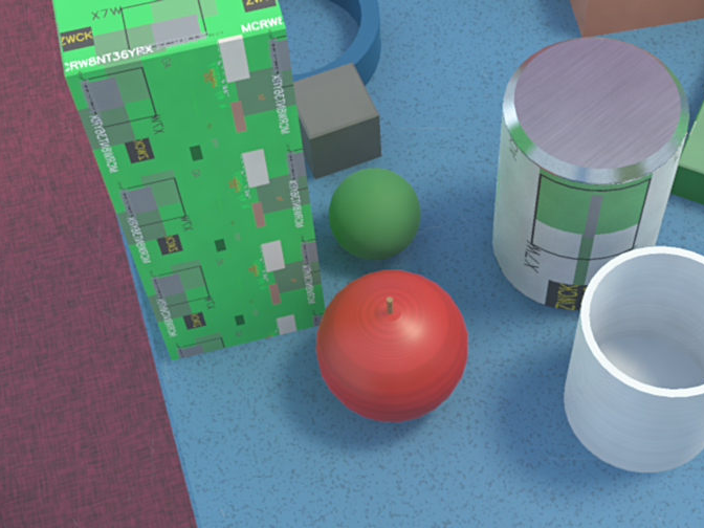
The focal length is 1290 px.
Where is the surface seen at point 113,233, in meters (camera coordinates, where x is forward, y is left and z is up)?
(1.612, 0.297, 0.039)

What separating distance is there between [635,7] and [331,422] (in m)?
0.27

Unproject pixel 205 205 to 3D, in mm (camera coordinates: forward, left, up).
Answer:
(494, 56, 22)

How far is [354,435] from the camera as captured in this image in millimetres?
566

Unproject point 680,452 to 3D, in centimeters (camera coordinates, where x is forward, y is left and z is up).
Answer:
(53.5, -13.6, -7.8)

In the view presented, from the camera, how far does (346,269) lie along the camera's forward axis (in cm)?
61.0

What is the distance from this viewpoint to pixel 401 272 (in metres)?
0.55

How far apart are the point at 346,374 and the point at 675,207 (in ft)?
0.64

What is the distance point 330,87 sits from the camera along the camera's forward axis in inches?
24.47

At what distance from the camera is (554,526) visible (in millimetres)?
540

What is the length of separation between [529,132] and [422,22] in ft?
0.64

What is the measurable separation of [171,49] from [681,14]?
13.68 inches

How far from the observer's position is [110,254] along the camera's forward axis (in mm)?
1596

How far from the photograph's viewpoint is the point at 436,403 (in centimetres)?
54.1

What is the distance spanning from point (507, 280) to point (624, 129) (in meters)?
0.12

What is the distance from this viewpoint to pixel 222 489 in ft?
1.82

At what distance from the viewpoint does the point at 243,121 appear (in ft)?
1.50
